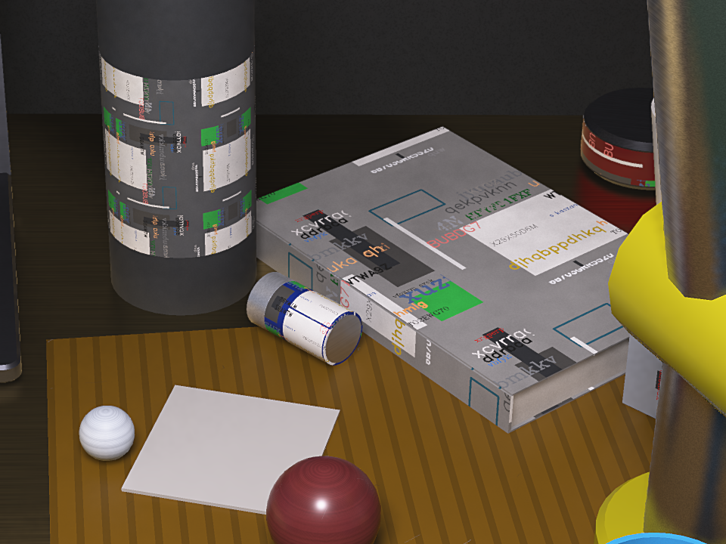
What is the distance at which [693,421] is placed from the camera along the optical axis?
936 mm

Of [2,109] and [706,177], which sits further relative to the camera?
[2,109]

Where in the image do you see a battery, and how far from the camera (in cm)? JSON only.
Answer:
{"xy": [304, 318], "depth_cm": 116.2}

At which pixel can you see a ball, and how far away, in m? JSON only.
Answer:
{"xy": [107, 433], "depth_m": 1.076}

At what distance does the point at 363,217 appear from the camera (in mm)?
1260

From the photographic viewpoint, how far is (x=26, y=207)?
131.2cm

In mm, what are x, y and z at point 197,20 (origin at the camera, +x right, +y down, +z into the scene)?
(-89, -136, 1112)

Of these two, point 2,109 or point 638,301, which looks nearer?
point 638,301

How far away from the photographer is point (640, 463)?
3.615 ft

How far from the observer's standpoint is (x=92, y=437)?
107.7cm

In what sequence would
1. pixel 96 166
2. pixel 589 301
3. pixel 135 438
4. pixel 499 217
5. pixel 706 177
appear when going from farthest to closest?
pixel 96 166 → pixel 499 217 → pixel 589 301 → pixel 135 438 → pixel 706 177

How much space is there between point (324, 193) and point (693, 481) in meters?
0.402

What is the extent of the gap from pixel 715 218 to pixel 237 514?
1.060ft

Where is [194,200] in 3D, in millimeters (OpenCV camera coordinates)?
(-96, -41, 1171)

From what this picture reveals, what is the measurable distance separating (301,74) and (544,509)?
23.61 inches

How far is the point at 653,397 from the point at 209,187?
0.905ft

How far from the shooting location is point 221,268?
120.4cm

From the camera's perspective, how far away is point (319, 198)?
127.8 cm

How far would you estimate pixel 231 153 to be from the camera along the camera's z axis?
1.169m
